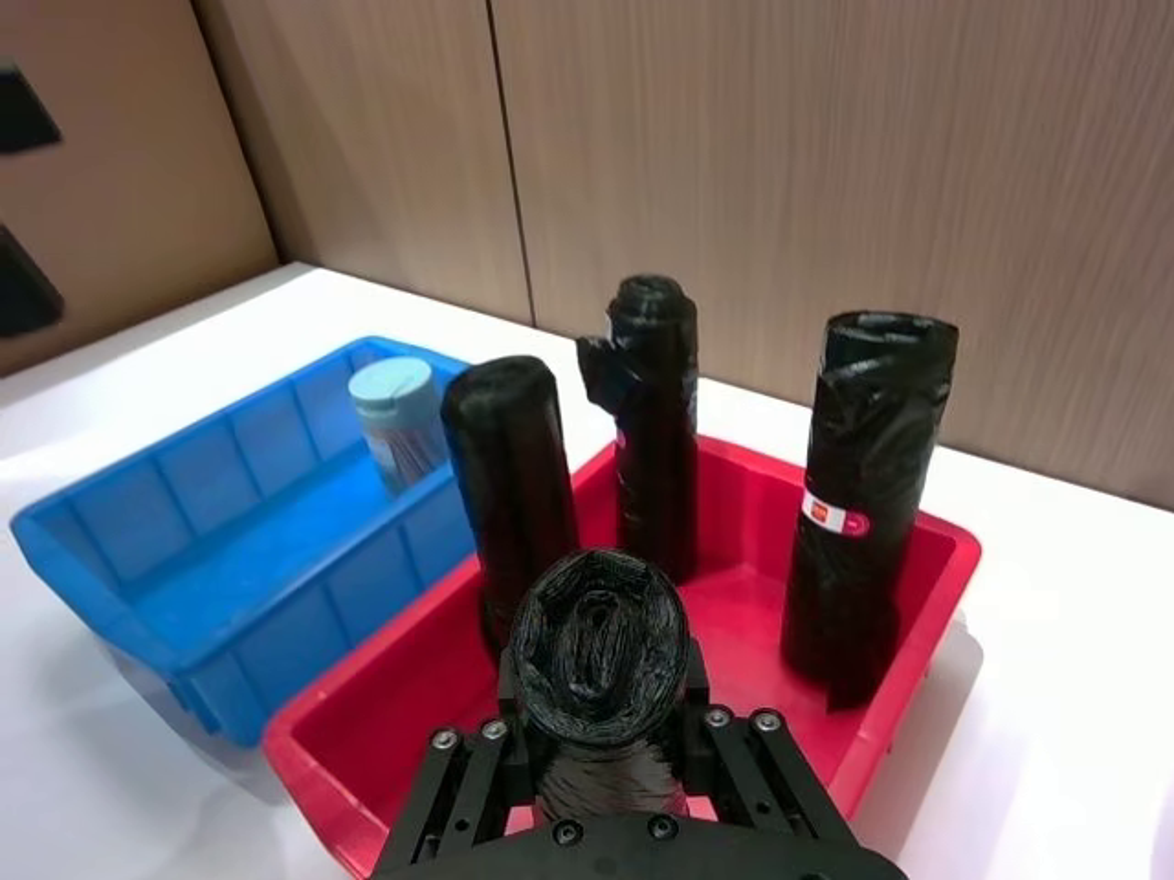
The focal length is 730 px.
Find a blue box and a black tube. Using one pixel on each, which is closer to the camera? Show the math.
Blue box: at (239, 550), depth ~ 43.7 cm
Black tube: at (883, 385), depth ~ 24.7 cm
Comparison: 24.7 < 43.7
Closer: black tube
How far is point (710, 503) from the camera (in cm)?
37.8
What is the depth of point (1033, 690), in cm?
31.9
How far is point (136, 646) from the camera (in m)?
0.293
